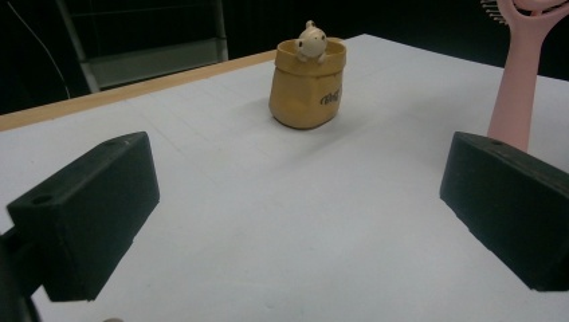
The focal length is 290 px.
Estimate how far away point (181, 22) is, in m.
1.658
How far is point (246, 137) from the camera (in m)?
0.308
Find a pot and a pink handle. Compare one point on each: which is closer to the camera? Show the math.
Pot: pixel (307, 83), depth ≈ 29.1 cm
Pink handle: pixel (515, 86), depth ≈ 22.6 cm
Compare the depths: 22.6 < 29.1
Closer: pink handle
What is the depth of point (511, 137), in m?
0.232
